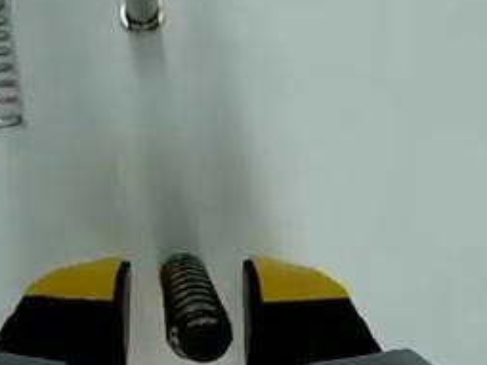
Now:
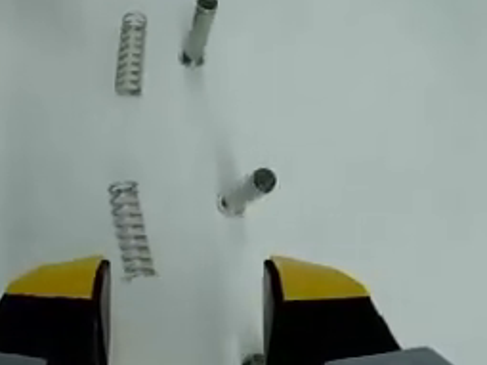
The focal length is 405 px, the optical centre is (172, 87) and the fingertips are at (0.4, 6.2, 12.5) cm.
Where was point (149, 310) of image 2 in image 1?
[17, 168]
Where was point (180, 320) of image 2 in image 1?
[61, 174]
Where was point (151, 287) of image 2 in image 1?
[20, 138]
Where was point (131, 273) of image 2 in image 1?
out of view
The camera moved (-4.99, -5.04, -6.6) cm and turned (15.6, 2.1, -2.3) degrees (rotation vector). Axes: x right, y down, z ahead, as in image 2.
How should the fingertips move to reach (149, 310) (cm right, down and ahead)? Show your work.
In image 1: (17, 168)
Lens distortion: large, but it has little effect on this depth
Without the rotation = (17, 168) rotated by (-15.6, -2.1, 2.3) degrees = (-23, 287)
Parallax in x = -23 − 149 = -172 px
Pixels from centre = -23 − 172 = -195 px
Depth = (focal length × move right − pixels from centre × move ahead) ÷ parallax = (405 × (-4.99) − (-195) × (-6.6)) ÷ (-172) = (-2020.95 − 1287) ÷ (-172) = -3307.95 ÷ (-172) = 19.2 cm
Right of the camera ≈ -1.2 cm
Down from the camera ≈ 11.8 cm
From the fingertips = (right, down, depth) − fingertips = (-1.2, 11.8, 19.2) − (0.4, 6.2, 12.5) = (-1.6, 5.6, 6.7) cm
Between the fingers? no
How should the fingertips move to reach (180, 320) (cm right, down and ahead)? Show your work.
In image 1: (61, 174)
Lens distortion: large, but it has little effect on this depth
Without the rotation = (61, 174) rotated by (-15.6, -2.1, 2.3) degrees = (26, 296)
Parallax in x = 26 − 180 = -154 px
Pixels from centre = 26 − 172 = -146 px
Depth = (focal length × move right − pixels from centre × move ahead) ÷ parallax = (405 × (-4.99) − (-146) × (-6.6)) ÷ (-154) = (-2020.95 − 963.6) ÷ (-154) = -2984.55 ÷ (-154) = 19.4 cm
Right of the camera ≈ 0.4 cm
Down from the camera ≈ 12.6 cm
From the fingertips = (right, down, depth) − fingertips = (0.4, 12.6, 19.4) − (0.4, 6.2, 12.5) = (0.0, 6.4, 6.9) cm
Between the fingers? no
